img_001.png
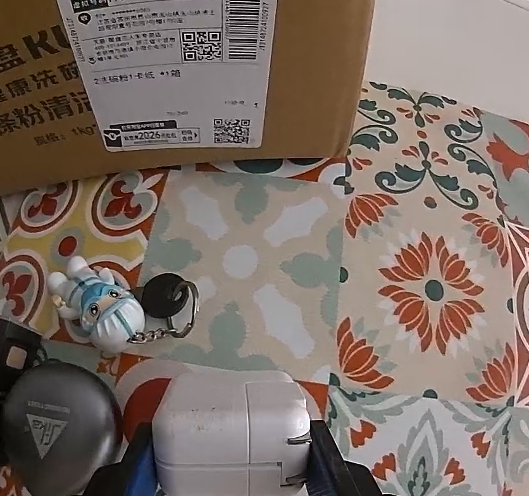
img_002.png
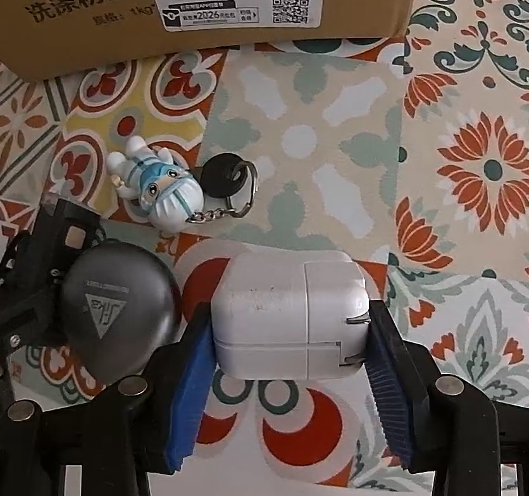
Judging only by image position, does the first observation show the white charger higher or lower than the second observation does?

Lower.

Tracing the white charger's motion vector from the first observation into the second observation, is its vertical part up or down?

Up.

